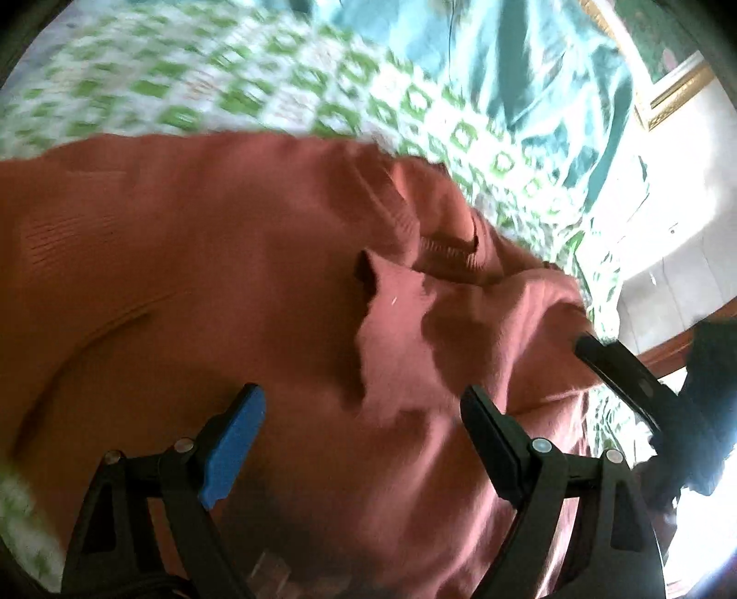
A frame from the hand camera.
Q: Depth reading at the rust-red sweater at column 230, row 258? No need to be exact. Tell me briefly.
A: The camera is 12 cm from the rust-red sweater at column 230, row 258.
